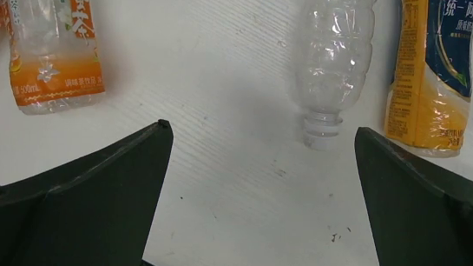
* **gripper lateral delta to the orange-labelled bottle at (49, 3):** 15.8 centimetres to the left.
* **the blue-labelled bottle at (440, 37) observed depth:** 26.0 centimetres.
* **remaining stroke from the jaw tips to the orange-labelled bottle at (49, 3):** 12.1 centimetres.
